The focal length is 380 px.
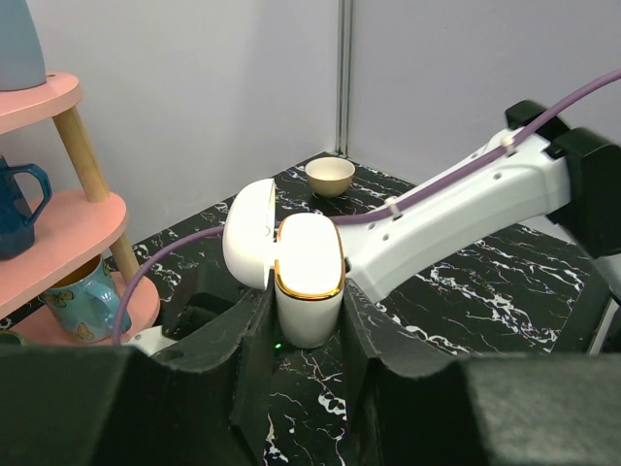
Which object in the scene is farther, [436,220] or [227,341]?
[436,220]

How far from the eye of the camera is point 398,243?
0.937ft

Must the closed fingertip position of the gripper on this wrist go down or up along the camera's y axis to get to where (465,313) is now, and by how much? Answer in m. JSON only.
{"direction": "down", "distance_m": 0.104}

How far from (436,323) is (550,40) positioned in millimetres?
553

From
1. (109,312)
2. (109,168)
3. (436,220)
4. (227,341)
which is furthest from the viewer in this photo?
(109,168)

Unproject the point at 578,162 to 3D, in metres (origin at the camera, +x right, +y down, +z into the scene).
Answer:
(0.177, -0.049, 0.248)

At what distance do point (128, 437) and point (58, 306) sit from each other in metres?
0.556

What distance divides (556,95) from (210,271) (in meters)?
0.737

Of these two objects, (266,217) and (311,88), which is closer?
(266,217)

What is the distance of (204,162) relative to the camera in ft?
2.679

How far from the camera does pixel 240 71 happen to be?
0.784 metres

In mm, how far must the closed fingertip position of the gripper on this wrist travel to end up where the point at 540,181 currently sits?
213

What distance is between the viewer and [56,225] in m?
0.486

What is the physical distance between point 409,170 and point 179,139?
1.932ft

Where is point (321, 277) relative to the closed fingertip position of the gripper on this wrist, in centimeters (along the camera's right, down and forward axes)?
(0.5, -0.7, -3.0)

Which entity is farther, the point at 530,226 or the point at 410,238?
the point at 530,226

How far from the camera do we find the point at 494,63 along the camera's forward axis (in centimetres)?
75.6

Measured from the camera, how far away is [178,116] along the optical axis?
0.725 meters

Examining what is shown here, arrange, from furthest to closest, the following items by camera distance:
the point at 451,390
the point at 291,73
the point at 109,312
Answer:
1. the point at 291,73
2. the point at 109,312
3. the point at 451,390

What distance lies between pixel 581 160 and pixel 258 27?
711 millimetres

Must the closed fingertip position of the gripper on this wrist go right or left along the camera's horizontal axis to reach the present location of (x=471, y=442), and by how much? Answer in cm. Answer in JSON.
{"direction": "right", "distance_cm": 1.6}

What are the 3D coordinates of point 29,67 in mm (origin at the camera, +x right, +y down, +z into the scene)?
(-300, -180, 398)

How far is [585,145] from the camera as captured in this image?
0.812ft

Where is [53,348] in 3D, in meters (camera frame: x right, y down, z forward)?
(-0.024, 0.010, 0.034)

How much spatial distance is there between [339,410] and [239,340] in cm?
45.3

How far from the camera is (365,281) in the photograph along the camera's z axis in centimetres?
29.6

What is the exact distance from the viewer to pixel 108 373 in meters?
0.033
